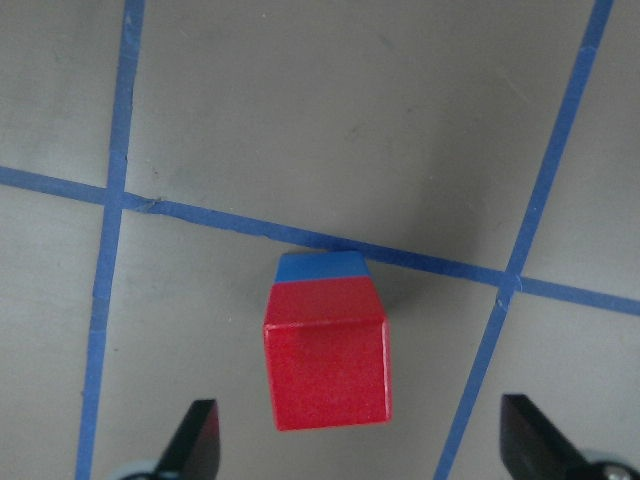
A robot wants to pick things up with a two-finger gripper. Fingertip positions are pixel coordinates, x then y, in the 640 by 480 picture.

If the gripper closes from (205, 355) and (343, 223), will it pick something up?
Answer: No

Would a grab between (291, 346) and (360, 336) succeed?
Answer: No

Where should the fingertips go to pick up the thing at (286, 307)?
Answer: [[248, 348], [403, 334]]

